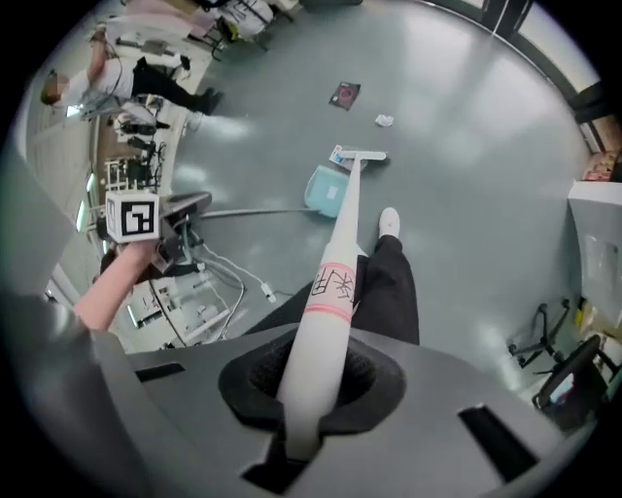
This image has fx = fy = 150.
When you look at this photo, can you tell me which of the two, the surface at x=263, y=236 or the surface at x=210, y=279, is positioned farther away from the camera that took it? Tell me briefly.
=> The surface at x=210, y=279, it's more distant.
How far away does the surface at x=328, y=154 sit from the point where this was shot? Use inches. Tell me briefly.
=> Around 30.0 in.
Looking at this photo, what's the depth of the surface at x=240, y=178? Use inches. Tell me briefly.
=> That's 43.4 in.
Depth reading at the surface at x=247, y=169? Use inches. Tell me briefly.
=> I'd estimate 41.3 in.
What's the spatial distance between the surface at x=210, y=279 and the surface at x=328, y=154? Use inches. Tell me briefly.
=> About 86.3 in, straight-line.
